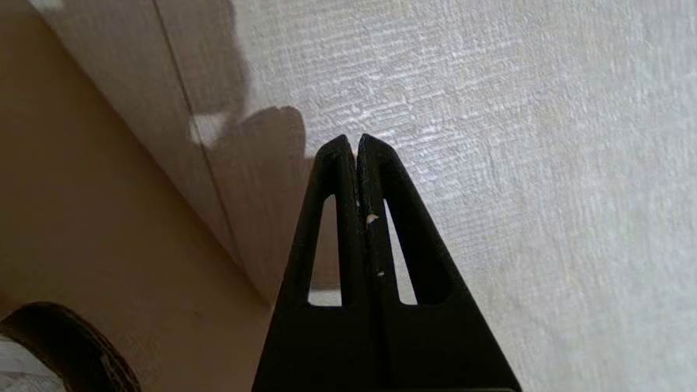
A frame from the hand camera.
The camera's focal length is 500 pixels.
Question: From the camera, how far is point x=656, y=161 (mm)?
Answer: 203

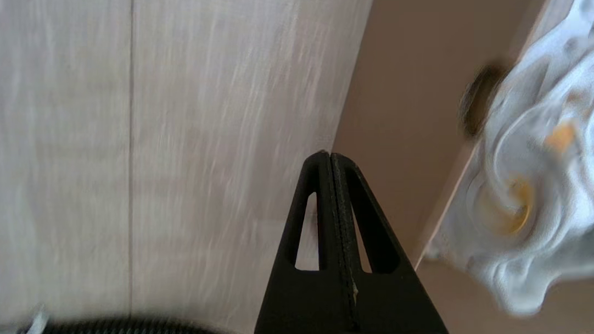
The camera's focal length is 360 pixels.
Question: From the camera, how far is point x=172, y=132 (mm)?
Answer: 232

